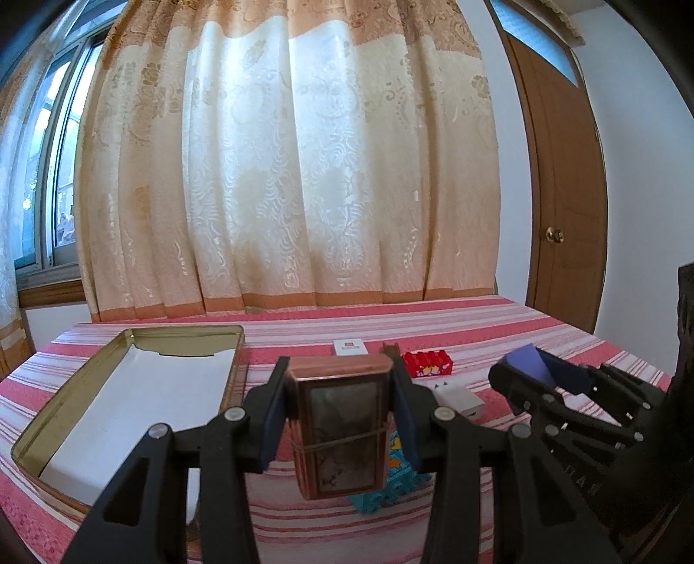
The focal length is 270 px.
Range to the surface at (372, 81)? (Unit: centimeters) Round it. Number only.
47

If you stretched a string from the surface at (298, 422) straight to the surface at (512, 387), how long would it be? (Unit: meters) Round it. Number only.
0.12

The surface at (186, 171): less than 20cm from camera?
No.

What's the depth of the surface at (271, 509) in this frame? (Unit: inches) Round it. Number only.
5

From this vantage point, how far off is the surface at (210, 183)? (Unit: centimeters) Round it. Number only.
44

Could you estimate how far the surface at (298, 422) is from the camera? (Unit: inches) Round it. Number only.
4

